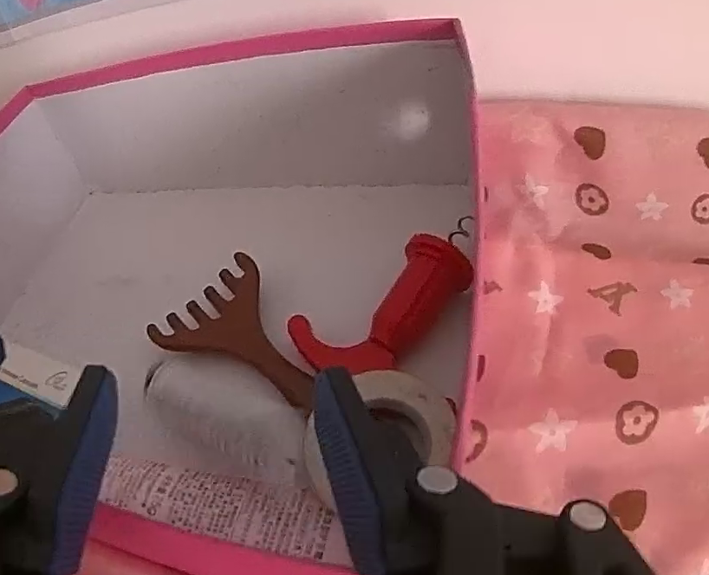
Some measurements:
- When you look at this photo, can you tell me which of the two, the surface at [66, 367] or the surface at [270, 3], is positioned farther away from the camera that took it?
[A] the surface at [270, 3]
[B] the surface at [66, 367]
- [A] the surface at [270, 3]
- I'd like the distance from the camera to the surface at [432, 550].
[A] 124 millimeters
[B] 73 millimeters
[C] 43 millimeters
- [B] 73 millimeters
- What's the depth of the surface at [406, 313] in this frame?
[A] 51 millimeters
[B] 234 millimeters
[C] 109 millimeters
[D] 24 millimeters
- [B] 234 millimeters
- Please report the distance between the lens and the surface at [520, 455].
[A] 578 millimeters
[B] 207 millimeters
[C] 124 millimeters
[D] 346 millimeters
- [B] 207 millimeters
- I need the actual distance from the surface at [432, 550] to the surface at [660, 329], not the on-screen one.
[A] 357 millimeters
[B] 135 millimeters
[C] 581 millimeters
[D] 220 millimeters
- [D] 220 millimeters
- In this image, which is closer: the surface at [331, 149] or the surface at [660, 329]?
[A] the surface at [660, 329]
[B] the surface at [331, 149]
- [A] the surface at [660, 329]
